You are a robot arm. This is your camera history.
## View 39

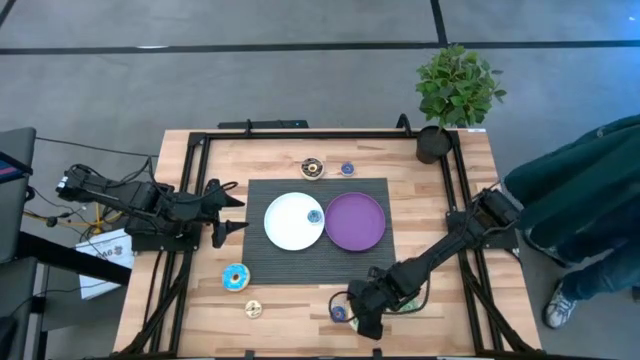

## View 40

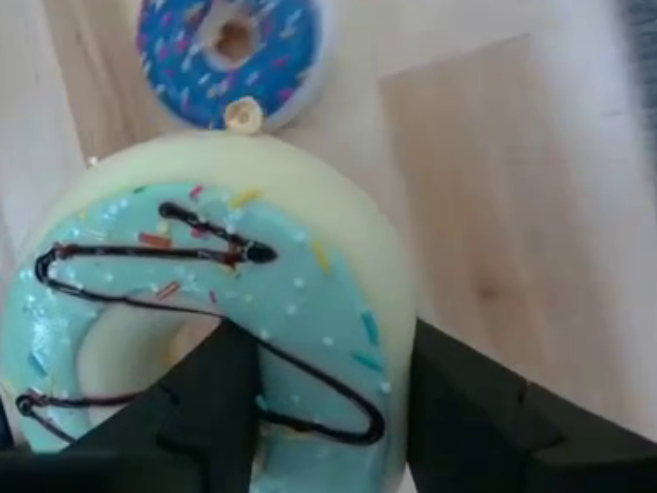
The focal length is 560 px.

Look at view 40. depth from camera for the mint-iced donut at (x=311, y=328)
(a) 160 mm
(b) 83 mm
b
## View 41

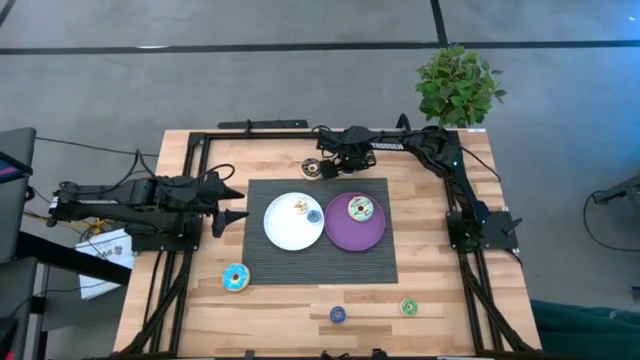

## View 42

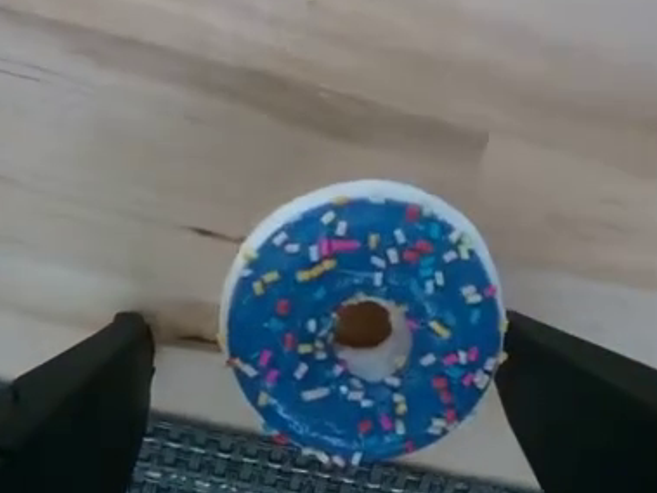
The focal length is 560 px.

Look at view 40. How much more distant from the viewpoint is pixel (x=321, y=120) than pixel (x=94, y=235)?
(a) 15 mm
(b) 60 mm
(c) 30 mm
b
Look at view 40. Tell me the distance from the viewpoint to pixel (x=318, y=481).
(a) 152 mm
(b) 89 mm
b
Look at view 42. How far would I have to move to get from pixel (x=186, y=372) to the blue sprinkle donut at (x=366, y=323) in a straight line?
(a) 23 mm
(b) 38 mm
b
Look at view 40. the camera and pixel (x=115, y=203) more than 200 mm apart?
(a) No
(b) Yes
a
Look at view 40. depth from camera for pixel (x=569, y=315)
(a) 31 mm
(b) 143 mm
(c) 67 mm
b
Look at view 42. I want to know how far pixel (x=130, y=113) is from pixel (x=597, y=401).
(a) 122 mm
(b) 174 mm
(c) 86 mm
c
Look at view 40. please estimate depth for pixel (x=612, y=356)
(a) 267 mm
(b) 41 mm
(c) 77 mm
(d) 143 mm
d
